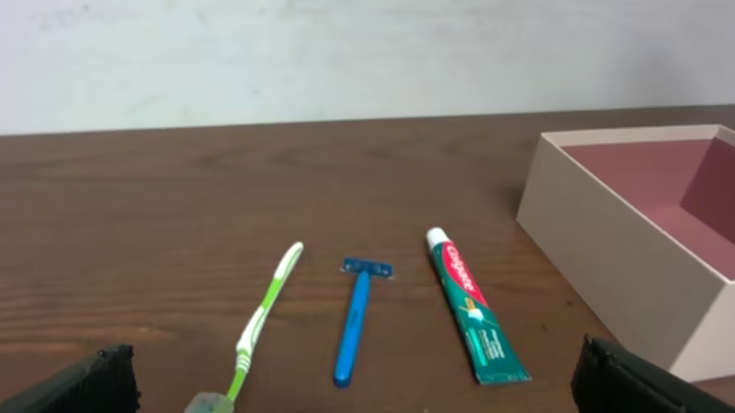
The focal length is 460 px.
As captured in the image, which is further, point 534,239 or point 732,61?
point 732,61

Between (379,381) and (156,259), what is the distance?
0.682ft

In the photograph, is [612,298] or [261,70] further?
[261,70]

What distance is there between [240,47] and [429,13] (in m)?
0.236

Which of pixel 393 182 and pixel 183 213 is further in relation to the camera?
pixel 393 182

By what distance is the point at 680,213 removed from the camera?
47.3cm

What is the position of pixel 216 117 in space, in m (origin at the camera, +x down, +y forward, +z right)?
(-0.115, 0.585, -0.195)

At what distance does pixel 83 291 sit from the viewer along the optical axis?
33.4 centimetres

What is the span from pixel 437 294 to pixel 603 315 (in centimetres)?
12.0

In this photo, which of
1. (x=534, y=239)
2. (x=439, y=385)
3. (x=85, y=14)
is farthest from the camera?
(x=85, y=14)

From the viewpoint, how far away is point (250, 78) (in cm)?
56.7

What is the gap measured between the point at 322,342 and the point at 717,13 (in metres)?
0.745

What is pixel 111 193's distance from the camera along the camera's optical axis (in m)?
0.446

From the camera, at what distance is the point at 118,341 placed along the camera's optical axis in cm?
29.9

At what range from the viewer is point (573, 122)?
26.39 inches

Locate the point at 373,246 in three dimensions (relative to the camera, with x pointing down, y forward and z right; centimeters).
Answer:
(3.4, 40.2, 0.5)

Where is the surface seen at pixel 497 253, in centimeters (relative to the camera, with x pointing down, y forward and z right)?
(4.1, 40.6, 11.2)

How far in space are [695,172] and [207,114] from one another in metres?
0.543

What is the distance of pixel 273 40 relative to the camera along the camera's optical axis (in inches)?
21.58

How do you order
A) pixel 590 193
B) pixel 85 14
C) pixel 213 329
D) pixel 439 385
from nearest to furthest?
1. pixel 439 385
2. pixel 213 329
3. pixel 590 193
4. pixel 85 14

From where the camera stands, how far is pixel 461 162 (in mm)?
546

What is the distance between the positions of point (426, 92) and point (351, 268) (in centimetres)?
35.0

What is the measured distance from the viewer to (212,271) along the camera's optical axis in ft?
1.184
